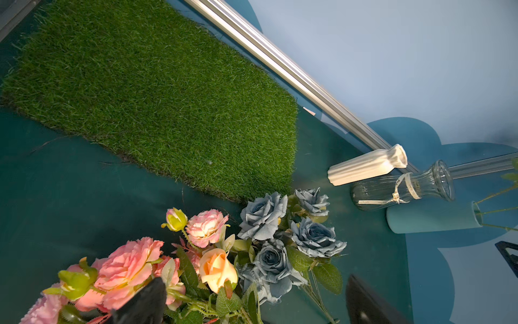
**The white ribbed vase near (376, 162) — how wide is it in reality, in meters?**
0.06 m.

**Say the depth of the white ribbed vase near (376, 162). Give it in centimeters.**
42 cm.

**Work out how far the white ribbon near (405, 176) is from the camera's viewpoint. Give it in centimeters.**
47 cm.

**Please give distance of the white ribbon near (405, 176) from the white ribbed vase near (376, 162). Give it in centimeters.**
12 cm.

